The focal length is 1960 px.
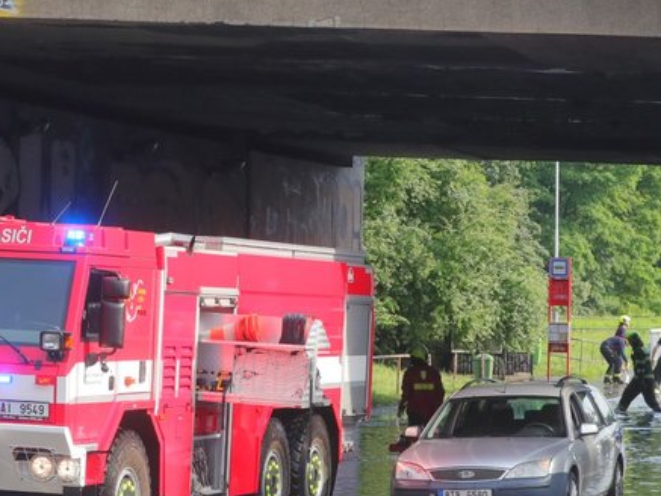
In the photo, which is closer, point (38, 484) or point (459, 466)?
point (38, 484)

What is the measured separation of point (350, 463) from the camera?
27.7 metres

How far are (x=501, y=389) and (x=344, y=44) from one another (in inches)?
159

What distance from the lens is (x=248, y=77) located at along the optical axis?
2547 cm

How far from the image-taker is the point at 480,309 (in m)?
50.3

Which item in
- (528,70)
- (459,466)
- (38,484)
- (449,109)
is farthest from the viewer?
(449,109)

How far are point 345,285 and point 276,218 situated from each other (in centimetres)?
1647

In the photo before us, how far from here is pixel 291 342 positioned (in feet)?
64.0

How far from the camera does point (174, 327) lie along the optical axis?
56.5 ft

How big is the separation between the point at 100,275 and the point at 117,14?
14.4 feet

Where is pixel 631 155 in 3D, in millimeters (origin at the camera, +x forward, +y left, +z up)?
(38936, -5992, 1850)

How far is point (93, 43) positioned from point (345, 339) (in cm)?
427

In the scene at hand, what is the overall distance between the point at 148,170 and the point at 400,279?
18421 millimetres

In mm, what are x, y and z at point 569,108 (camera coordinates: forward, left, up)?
(29302, -3579, 2095)

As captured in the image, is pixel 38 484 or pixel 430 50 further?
pixel 430 50

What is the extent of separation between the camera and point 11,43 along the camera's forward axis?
847 inches

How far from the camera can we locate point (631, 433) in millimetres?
34781

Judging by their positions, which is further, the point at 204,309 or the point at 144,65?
the point at 144,65

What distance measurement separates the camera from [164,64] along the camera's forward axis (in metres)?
23.9

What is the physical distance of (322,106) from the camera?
2937 centimetres

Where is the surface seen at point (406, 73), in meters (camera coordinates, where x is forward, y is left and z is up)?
(24.51, -0.95, 2.18)

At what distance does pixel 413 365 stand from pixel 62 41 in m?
8.36

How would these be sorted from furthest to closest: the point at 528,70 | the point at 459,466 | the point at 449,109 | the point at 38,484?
the point at 449,109, the point at 528,70, the point at 459,466, the point at 38,484
